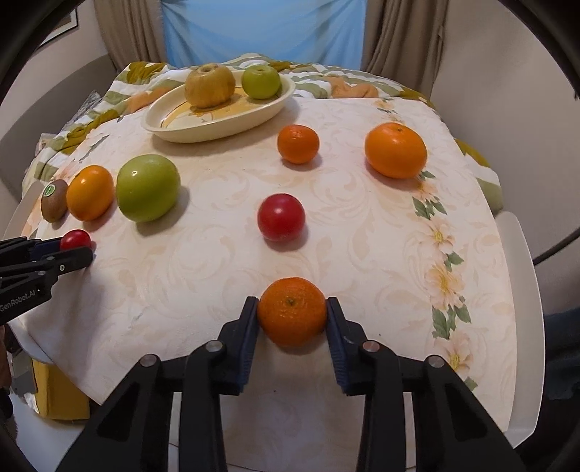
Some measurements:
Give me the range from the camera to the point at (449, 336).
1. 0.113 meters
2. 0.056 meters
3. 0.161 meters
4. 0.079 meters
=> 1
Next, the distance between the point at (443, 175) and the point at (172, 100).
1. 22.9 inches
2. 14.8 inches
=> 2
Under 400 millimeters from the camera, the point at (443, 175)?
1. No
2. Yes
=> 2
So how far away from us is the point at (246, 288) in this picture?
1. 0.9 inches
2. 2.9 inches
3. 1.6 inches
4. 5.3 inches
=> 4
